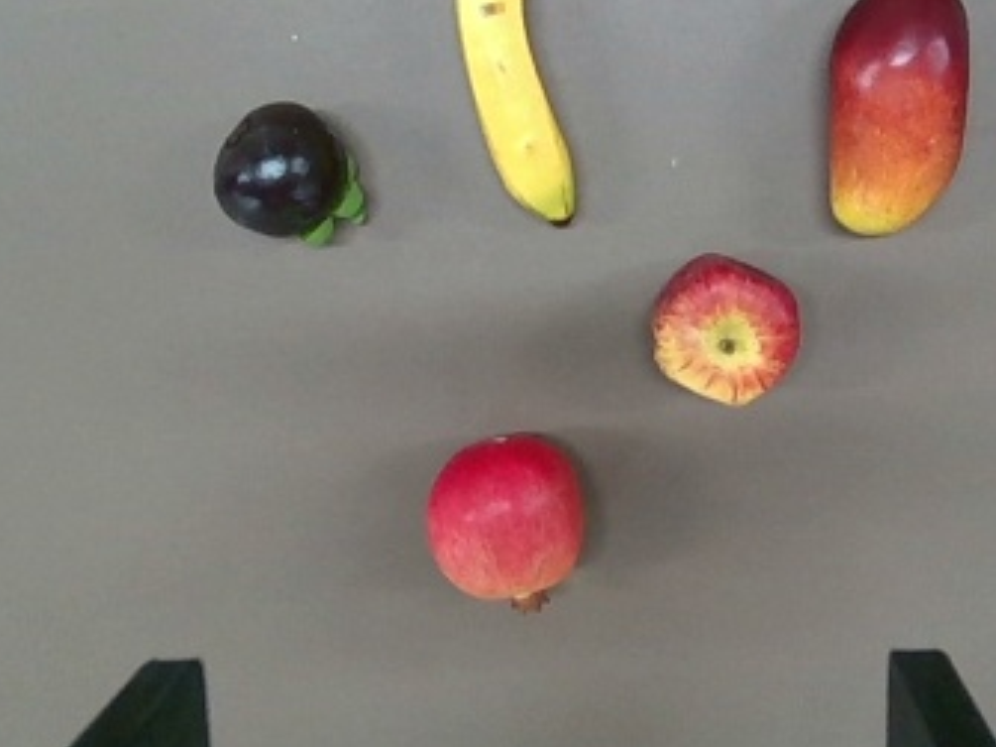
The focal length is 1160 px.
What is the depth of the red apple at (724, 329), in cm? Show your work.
Real span ≈ 6.8 cm
Opposite edges: (656, 300), (792, 359)
Apparent span = √((792 − 656)² + (359 − 300)²) = 148 px
Distance = focal length × real span / apparent span = 1160 × 6.8 / 148 = 53.3 cm
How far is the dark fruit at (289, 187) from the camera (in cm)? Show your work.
Real span ≈ 7.1 cm
Opposite edges: (247, 114), (321, 243)
Apparent span = √((321 − 247)² + (243 − 114)²) = 149 px
Distance = focal length × real span / apparent span = 1160 × 7.1 / 149 = 55.3 cm
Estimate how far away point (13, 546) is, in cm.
60.8
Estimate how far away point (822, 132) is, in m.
0.567
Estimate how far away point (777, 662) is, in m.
0.618
